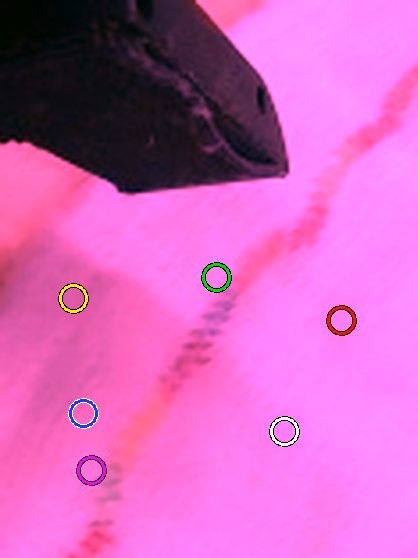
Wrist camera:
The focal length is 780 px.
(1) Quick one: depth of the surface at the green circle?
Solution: Maybe 132 mm.
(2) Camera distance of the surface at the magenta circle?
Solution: I'd say 117 mm.
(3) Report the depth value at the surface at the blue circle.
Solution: Maybe 119 mm.
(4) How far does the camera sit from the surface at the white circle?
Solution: I'd estimate 130 mm.
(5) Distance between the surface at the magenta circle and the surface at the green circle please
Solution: Just about 38 mm.
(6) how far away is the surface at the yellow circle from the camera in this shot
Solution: Looks like 122 mm.
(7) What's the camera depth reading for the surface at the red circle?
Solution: It's 139 mm away.
